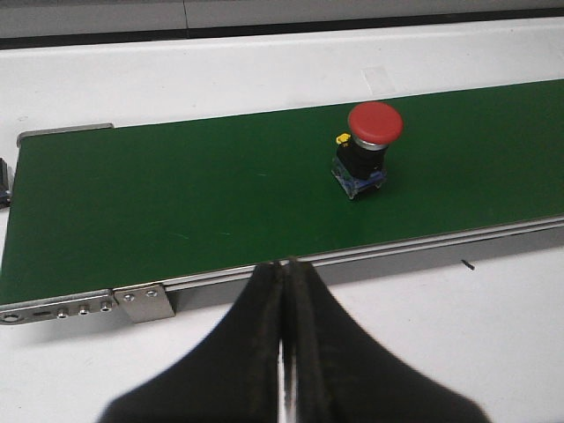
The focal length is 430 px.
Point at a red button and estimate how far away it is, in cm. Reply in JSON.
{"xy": [374, 121], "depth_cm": 29.3}
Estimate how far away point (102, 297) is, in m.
0.297
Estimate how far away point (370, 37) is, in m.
0.578
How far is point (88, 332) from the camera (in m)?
0.349
